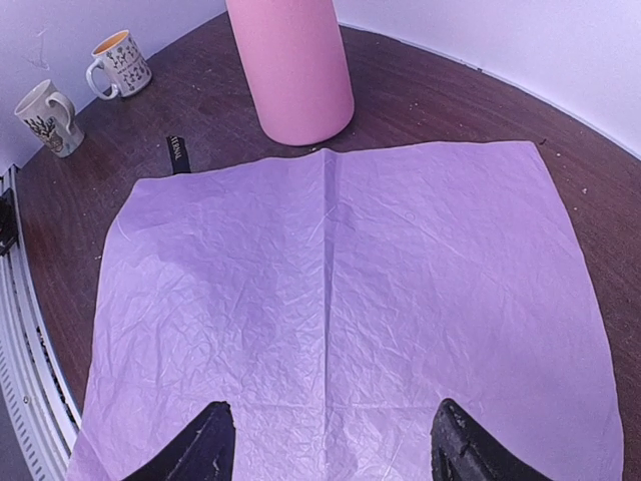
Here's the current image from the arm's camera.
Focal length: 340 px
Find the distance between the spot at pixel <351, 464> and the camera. Looks like 23 centimeters.
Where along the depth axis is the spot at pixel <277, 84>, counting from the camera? Close to 33 centimeters.
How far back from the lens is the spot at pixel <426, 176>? Somewhere near 36 centimeters.
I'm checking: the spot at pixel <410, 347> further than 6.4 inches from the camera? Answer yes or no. yes
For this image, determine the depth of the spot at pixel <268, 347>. 28 centimeters from the camera.
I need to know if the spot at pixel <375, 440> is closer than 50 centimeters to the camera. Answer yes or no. yes
